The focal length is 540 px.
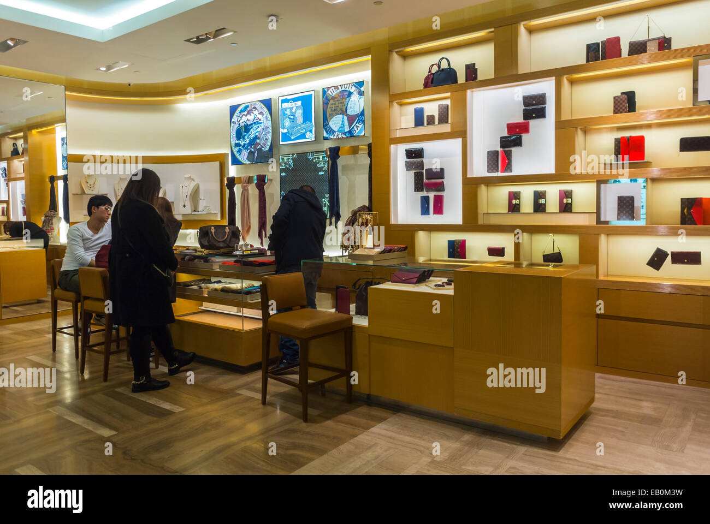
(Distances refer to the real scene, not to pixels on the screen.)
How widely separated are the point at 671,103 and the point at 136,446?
4641 millimetres

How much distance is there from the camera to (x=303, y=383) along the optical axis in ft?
11.2

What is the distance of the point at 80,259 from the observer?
519 centimetres

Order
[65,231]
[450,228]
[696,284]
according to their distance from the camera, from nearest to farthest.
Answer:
[696,284] < [450,228] < [65,231]

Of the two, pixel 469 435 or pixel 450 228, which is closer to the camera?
pixel 469 435

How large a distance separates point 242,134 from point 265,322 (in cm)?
445

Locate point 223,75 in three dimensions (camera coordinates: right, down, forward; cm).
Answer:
(-182, -257, 744)

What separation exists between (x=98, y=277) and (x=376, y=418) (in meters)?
2.57

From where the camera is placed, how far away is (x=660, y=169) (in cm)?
418

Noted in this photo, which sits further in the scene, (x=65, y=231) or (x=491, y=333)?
(x=65, y=231)

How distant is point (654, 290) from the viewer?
4160 millimetres

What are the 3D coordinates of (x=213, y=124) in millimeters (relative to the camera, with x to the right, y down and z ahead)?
(-2053, -2005, 7859)

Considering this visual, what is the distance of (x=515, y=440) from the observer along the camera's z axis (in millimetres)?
3088

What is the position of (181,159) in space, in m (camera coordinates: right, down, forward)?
(-2.57, -1.51, 7.99)

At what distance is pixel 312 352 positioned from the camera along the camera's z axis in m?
3.97

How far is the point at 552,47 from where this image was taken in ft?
16.2

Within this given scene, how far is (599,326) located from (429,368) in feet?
6.22

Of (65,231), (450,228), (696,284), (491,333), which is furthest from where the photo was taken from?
(65,231)

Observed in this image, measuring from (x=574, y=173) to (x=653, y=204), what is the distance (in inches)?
27.6

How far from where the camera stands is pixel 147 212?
149 inches

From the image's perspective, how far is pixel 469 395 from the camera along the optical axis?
3.19 m

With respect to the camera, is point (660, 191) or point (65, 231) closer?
point (660, 191)

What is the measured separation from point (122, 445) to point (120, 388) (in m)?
1.15
